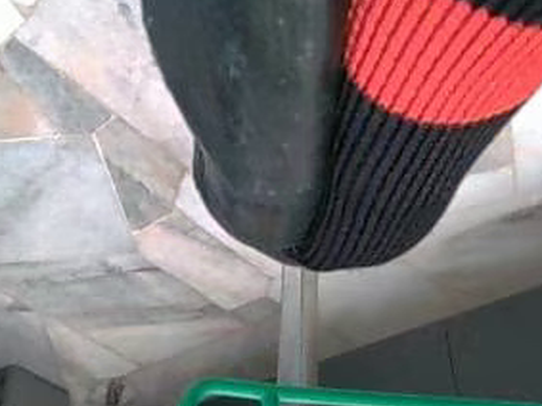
Find the distance between the point at (516, 14) and the camera. Answer in centimetres.
Answer:
6.8 cm
Which has the larger depth value, the point at (498, 167) or the point at (18, 35)?
Answer:
The point at (498, 167)
Work out which of the point at (138, 150) and the point at (169, 248) is closer to the camera.
Answer:
The point at (138, 150)
